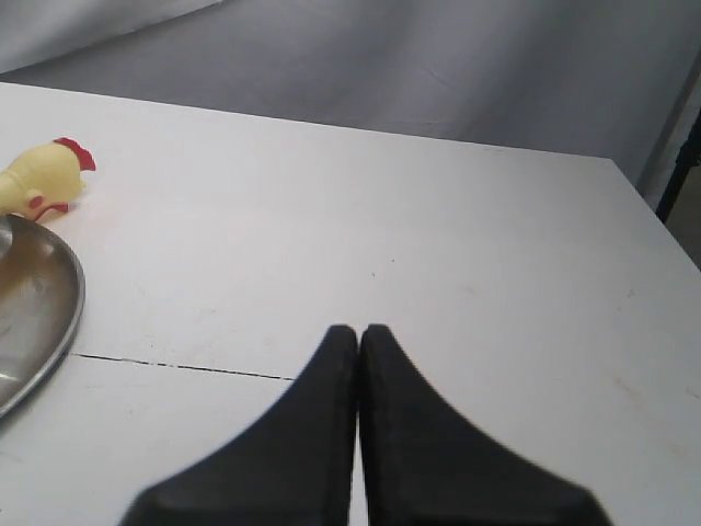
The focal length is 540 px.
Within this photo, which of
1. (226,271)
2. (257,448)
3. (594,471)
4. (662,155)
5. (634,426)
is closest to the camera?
(257,448)

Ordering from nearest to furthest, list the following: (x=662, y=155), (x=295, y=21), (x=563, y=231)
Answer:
(x=563, y=231)
(x=295, y=21)
(x=662, y=155)

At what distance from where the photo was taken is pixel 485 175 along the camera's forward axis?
63.1 cm

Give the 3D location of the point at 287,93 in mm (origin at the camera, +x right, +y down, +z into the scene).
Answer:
(-113, -268, 984)

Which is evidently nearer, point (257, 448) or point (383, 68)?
point (257, 448)

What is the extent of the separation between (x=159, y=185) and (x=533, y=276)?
357 millimetres

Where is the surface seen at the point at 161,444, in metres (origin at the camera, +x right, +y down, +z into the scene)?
(-0.102, 0.110, 0.295)

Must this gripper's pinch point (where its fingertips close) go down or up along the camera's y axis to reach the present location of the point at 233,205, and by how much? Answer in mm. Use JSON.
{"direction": "up", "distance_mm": 67}

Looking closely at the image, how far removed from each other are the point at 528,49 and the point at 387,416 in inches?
37.65

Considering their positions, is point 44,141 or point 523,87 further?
point 523,87

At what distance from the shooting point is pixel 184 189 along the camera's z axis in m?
0.522

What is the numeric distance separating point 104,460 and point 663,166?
1.080 meters

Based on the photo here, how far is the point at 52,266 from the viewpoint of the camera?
1.280 ft

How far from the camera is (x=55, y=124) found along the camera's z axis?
598 mm

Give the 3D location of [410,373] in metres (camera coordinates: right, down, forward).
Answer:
(0.010, 0.023, 0.093)

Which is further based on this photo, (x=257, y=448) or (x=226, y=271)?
(x=226, y=271)

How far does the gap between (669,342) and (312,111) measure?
73.5cm

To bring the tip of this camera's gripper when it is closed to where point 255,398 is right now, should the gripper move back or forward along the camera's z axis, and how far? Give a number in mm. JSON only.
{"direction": "forward", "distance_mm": 208}

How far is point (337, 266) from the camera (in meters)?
0.449

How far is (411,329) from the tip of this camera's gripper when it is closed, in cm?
28.2

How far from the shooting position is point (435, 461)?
6.4 cm

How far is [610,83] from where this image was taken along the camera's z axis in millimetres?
948

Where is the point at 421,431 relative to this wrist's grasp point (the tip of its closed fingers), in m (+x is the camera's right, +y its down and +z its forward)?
(0.008, -0.008, -0.047)

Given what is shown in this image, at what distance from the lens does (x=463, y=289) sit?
1.459ft

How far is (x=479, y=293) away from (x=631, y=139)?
2.417 ft

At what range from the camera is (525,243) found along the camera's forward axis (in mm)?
516

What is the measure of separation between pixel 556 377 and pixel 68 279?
13.57 inches
